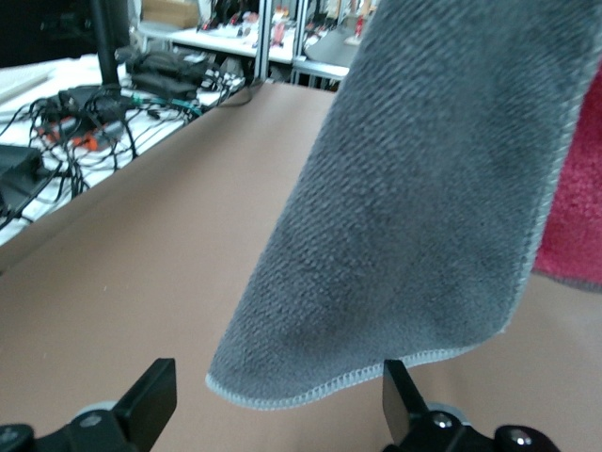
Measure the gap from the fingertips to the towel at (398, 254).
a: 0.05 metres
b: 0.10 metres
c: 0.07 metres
c: 0.07 metres
